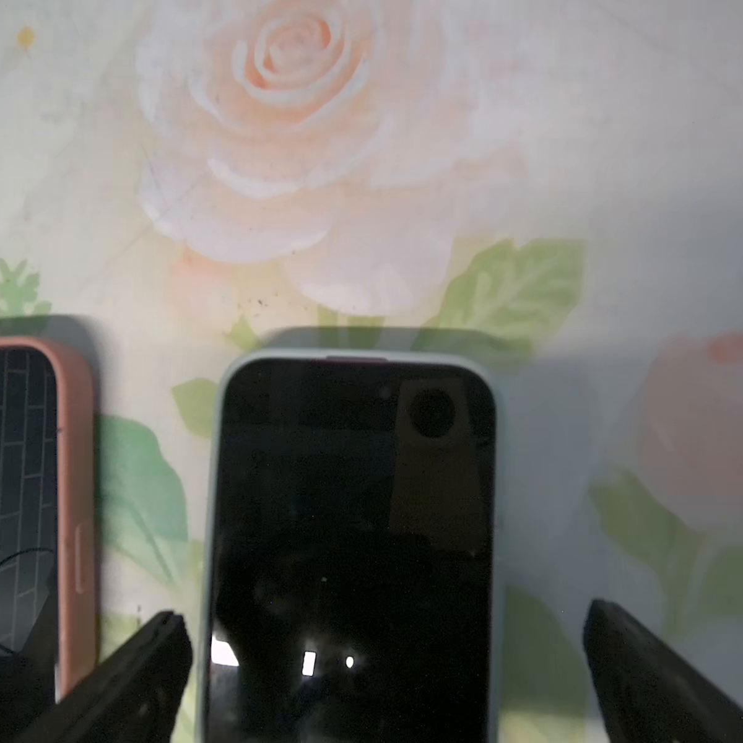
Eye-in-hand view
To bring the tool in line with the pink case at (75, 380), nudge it left.
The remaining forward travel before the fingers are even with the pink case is 4.0 centimeters.
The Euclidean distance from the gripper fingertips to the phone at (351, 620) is 0.7 centimeters.
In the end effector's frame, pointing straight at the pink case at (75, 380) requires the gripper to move up.
